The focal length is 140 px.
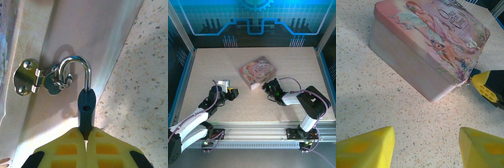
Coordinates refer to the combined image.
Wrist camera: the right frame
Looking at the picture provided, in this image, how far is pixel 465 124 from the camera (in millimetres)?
270

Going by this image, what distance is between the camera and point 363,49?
0.26 metres

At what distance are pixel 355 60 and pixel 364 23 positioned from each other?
0.335ft

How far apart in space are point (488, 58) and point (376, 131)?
468 mm

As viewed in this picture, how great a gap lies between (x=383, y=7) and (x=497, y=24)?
681mm

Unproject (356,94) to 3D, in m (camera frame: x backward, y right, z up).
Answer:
(-0.210, -0.097, -0.017)

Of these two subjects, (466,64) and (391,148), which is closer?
(391,148)

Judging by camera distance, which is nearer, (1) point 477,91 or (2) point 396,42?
(2) point 396,42

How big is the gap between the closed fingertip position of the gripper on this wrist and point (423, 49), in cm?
13.4

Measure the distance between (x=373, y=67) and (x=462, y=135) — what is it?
205mm

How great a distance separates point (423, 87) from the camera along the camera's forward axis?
24.5 centimetres

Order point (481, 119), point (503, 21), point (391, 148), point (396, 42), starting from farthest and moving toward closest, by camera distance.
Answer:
point (503, 21)
point (481, 119)
point (396, 42)
point (391, 148)

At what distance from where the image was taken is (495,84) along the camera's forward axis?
24.4 cm

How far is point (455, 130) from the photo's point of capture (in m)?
0.25

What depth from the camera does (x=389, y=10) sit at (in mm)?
207

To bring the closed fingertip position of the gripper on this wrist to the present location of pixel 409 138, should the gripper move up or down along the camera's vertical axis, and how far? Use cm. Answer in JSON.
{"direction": "down", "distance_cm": 5.1}

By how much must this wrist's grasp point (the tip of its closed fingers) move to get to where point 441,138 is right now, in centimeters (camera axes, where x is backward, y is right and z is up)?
(-14.1, 3.3, -6.0)

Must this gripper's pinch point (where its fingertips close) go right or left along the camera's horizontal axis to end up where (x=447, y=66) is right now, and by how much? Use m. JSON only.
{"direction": "right", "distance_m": 0.035}

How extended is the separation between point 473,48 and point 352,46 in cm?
22.6

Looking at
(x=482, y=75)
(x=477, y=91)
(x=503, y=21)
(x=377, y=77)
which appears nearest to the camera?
(x=377, y=77)

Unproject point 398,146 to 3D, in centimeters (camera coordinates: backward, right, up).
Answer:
(-19.9, -3.2, -9.1)

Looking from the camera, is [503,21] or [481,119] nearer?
[481,119]

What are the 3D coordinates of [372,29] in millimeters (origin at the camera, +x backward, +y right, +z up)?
(-227, -78, 91)

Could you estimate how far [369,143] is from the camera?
7.2 cm

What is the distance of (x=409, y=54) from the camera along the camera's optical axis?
0.22m

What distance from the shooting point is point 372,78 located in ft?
0.77
